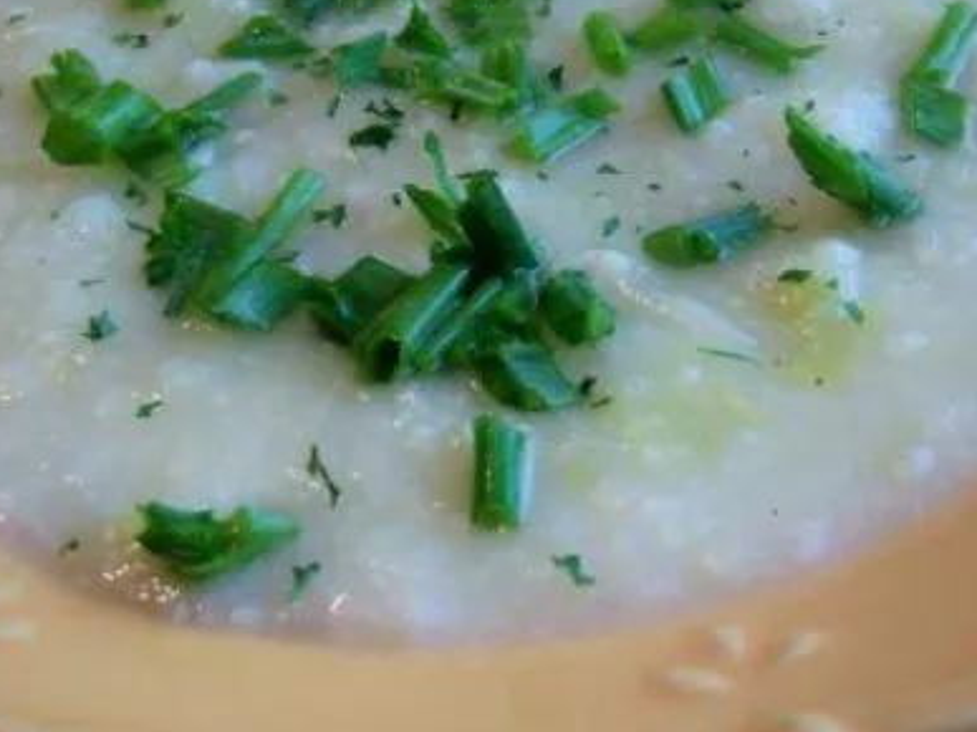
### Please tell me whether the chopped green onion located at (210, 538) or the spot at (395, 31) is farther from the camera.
Farther: the spot at (395, 31)

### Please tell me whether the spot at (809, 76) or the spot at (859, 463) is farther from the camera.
Farther: the spot at (809, 76)

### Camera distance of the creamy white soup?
Somewhere near 13.4 inches.

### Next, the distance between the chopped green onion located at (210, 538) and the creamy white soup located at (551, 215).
They're about 2.7 inches apart.

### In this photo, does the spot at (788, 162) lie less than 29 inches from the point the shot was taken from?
Yes

